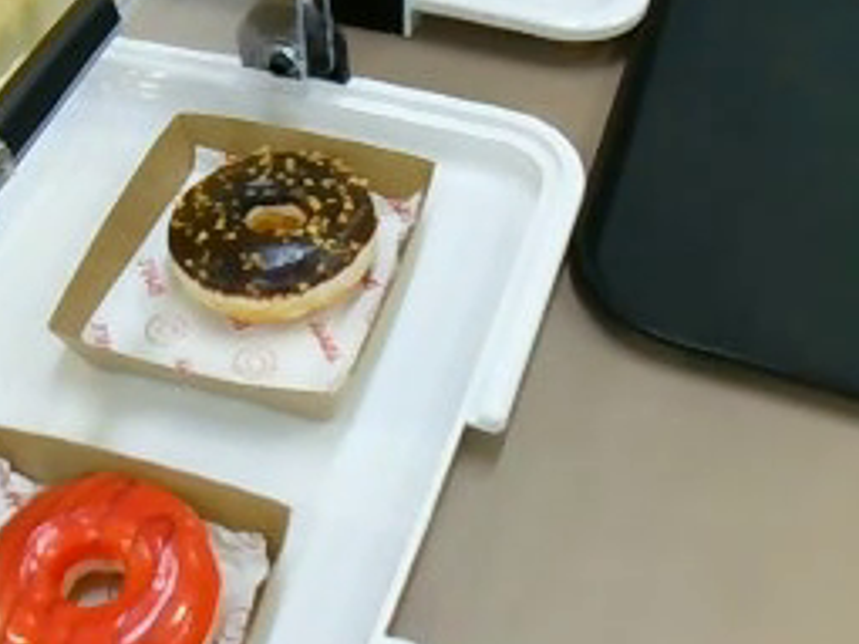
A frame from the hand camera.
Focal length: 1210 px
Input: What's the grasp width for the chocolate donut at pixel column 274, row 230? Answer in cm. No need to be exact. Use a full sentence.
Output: The span of the chocolate donut at pixel column 274, row 230 from edge to edge is 9 centimeters.
